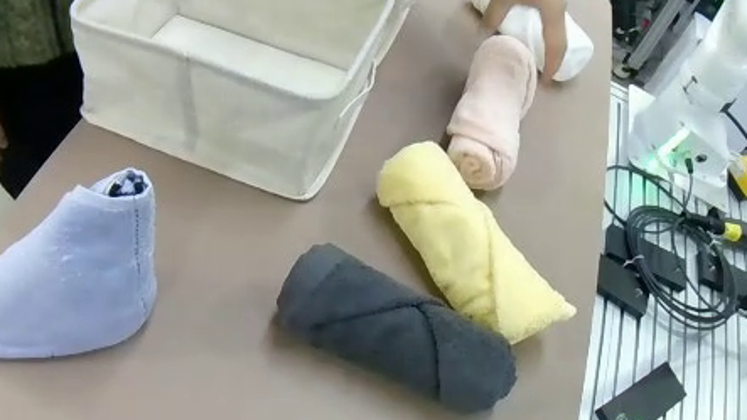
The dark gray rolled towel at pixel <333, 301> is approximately 72 millimetres in width.
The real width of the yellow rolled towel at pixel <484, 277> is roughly 77 millimetres.
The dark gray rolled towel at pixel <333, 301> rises 82 millimetres from the table.
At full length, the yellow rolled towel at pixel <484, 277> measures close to 214 millimetres.
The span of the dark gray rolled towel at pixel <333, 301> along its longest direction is 207 millimetres.
